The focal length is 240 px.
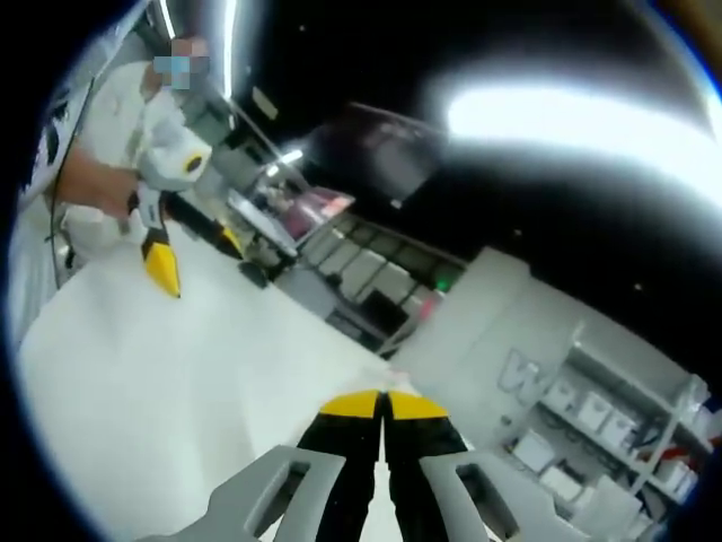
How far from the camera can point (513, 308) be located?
2.796 meters

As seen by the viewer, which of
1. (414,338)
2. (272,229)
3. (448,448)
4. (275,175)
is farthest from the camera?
(275,175)

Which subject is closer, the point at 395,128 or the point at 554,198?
the point at 395,128

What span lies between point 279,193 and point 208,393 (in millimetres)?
5155

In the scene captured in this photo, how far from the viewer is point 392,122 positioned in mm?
768

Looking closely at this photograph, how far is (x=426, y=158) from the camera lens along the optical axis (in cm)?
68.4

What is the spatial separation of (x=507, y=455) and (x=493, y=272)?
2.414 meters

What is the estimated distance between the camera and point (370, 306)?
376.4cm

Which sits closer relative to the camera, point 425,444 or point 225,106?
point 425,444

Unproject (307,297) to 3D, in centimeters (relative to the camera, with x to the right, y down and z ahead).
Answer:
(-76.9, 17.6, 253.2)

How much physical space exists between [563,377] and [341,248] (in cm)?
502.7

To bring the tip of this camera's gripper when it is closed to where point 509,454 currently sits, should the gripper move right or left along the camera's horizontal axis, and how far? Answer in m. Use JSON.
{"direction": "right", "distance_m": 1.254}

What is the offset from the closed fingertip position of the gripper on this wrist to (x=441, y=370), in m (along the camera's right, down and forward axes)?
(0.800, 1.080, 2.681)

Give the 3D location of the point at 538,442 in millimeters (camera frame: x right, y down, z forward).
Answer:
(1530, 1527, 1488)

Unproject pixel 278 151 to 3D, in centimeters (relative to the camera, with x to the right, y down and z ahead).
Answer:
(-232.0, -301.7, 461.1)

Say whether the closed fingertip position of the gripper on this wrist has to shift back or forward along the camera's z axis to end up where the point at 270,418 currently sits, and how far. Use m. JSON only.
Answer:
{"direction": "forward", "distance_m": 0.092}

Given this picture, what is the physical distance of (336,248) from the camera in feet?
18.319

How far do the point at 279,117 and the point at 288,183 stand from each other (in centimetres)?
153.1

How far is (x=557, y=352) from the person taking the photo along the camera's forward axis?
2226 mm

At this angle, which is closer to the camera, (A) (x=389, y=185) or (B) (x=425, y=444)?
(B) (x=425, y=444)

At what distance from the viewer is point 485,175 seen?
2.481 metres

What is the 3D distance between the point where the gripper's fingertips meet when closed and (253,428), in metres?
0.175

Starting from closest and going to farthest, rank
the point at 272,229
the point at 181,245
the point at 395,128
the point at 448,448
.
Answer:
the point at 448,448 < the point at 181,245 < the point at 272,229 < the point at 395,128

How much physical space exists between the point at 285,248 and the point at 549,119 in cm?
166.6

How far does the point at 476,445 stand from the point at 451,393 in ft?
2.472

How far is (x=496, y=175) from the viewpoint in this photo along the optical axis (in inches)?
92.25

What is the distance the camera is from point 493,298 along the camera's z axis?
2.971 meters
